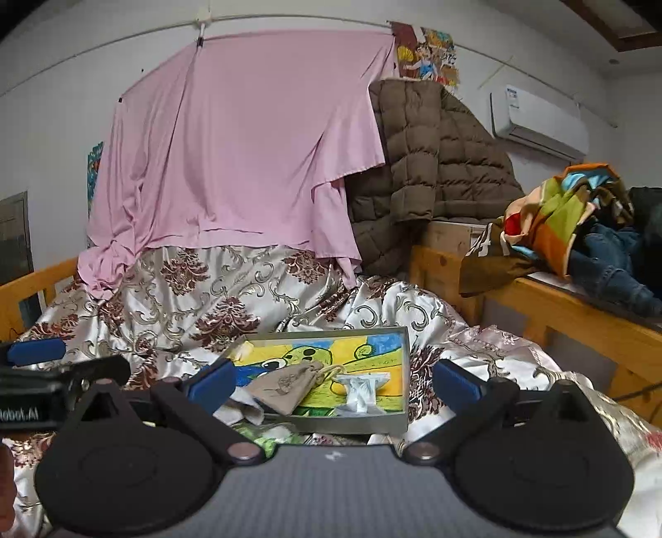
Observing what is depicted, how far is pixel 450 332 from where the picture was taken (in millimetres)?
534

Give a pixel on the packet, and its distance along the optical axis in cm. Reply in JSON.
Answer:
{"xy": [362, 391], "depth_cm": 38.1}

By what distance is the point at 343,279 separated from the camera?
0.88m

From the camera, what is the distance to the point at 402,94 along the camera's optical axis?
792 mm

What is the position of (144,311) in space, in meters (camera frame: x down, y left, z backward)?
(0.061, 0.467, -0.649)

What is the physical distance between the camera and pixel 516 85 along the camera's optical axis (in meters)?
1.30

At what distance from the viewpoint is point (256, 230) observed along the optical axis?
1030 millimetres

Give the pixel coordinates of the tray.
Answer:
(406, 373)

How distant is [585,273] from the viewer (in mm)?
310

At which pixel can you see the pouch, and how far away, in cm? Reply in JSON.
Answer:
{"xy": [286, 387], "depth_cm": 40.7}

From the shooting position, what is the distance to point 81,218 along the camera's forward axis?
1.05 metres

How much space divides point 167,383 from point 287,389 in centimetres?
33.8

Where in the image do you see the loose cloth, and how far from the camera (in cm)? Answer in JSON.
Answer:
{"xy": [244, 408], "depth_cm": 36.8}

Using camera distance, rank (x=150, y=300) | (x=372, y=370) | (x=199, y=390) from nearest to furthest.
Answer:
(x=199, y=390), (x=372, y=370), (x=150, y=300)

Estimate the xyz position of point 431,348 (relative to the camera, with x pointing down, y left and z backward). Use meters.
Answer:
(0.101, -0.160, -0.485)

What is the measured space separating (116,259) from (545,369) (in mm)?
1160

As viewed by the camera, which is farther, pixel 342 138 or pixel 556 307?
pixel 342 138

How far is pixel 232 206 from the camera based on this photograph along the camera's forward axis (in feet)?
3.57

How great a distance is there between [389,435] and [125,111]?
4.952 feet

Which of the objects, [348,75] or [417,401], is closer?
[417,401]

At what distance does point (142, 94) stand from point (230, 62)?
417 millimetres
